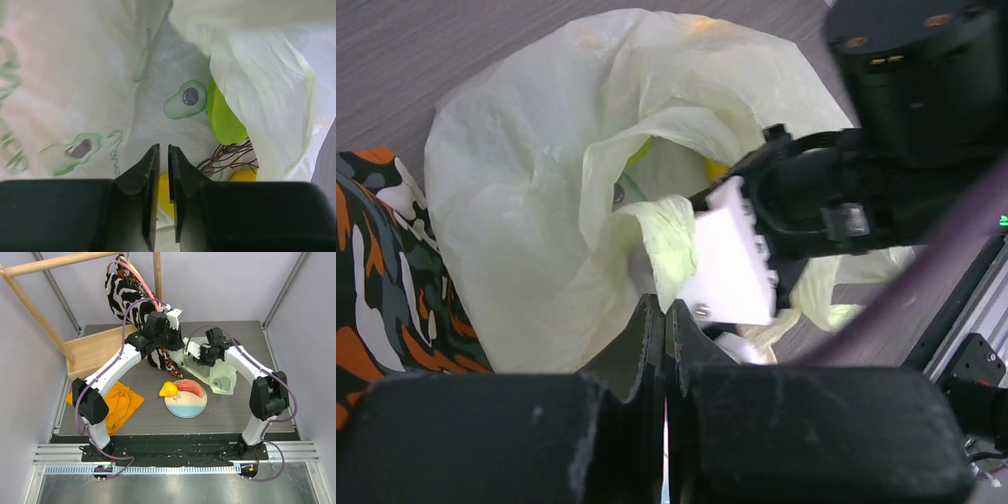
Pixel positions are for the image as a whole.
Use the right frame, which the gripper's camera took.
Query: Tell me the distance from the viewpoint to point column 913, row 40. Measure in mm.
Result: 123 millimeters
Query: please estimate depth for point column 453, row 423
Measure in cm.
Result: 3.2 centimeters
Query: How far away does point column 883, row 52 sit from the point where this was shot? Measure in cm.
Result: 12.9 centimeters
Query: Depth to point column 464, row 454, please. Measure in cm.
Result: 3.1 centimeters
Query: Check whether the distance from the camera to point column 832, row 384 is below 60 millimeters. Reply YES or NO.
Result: YES
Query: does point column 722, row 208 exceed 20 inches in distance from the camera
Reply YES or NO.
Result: NO
